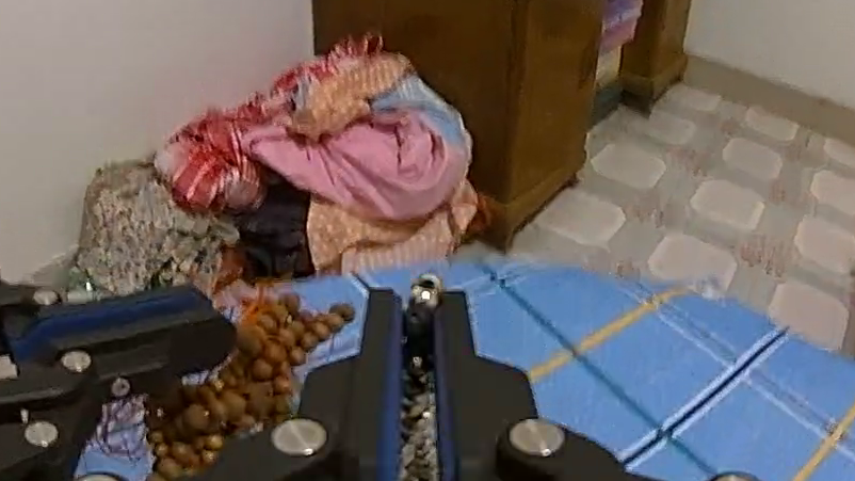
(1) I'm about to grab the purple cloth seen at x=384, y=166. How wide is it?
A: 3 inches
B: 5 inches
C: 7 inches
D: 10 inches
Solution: C
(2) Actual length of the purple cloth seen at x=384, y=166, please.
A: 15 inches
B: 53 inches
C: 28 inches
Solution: A
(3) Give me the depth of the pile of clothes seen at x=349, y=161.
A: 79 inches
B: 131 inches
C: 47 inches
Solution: C
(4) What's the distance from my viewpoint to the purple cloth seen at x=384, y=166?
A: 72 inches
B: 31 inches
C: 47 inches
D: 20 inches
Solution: C
